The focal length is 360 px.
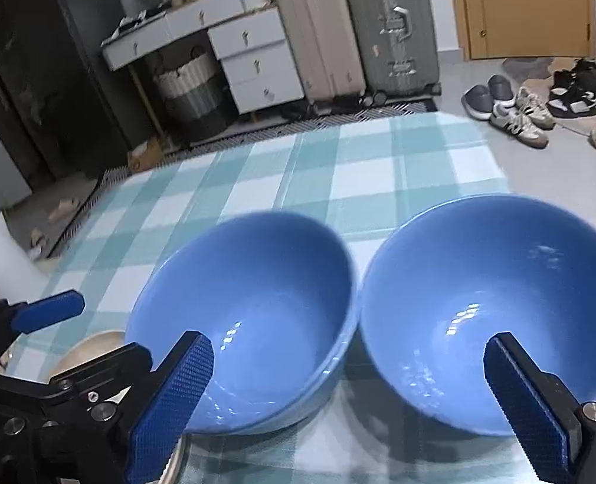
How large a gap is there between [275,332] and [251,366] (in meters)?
0.034

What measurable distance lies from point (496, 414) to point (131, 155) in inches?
78.48

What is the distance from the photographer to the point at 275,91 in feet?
5.264

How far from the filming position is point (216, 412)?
0.712ft

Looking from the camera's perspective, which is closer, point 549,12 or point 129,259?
point 129,259

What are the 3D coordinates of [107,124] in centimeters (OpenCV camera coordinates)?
(-109.0, -64.0, 175.1)

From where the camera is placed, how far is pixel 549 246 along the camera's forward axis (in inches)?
8.05

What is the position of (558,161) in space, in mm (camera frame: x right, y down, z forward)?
(837, -265, 929)

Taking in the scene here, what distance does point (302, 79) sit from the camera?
155.2 centimetres

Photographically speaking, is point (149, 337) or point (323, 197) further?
point (323, 197)

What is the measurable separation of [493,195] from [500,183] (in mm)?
152

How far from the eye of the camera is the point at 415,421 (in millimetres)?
209

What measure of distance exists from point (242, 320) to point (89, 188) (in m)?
2.100

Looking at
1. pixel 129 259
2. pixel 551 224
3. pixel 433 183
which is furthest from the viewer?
pixel 129 259

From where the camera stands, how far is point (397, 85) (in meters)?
1.453

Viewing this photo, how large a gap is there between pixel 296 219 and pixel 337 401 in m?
0.133

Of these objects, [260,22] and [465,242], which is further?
[260,22]

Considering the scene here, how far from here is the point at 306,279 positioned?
26.9 centimetres

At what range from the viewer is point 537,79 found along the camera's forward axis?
1370 mm

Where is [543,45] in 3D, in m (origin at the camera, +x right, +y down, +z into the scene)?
(1.385, -1.166, 1.511)

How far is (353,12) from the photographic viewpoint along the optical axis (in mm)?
1276

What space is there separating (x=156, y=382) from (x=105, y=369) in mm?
72

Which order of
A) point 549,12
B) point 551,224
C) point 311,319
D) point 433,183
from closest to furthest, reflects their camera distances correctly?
point 551,224 < point 311,319 < point 433,183 < point 549,12
